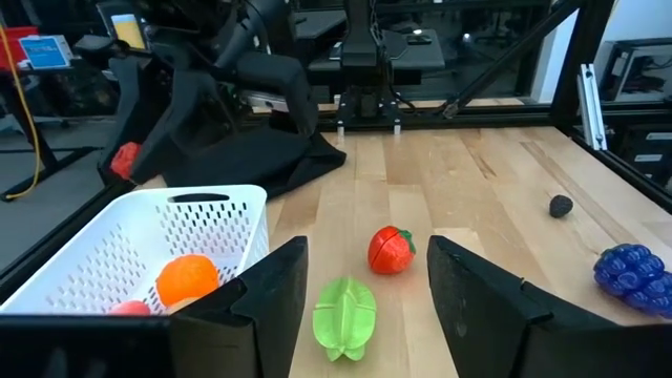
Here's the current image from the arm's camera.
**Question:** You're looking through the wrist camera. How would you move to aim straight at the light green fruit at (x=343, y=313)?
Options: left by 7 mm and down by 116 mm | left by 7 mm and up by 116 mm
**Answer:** left by 7 mm and down by 116 mm

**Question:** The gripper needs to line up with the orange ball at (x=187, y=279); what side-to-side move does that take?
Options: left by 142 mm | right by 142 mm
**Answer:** left by 142 mm

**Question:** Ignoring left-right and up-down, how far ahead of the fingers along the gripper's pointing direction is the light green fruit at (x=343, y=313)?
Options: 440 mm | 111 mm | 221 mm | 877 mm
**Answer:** 111 mm

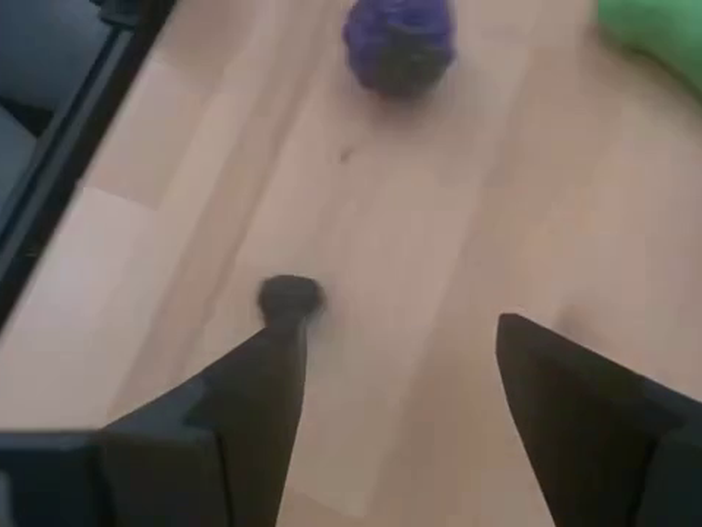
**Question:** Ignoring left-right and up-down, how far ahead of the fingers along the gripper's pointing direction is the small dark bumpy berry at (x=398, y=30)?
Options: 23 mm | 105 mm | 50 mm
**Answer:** 105 mm

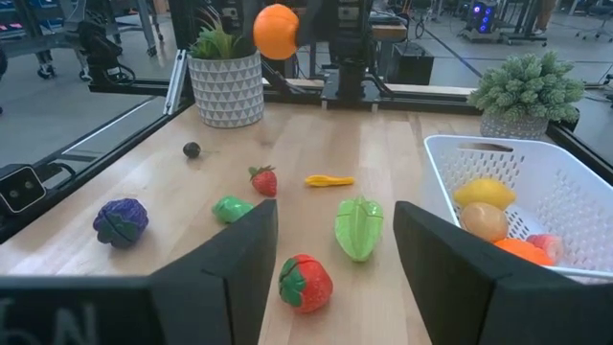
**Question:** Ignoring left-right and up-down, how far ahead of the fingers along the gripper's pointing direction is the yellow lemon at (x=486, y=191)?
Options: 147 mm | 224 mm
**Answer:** 224 mm

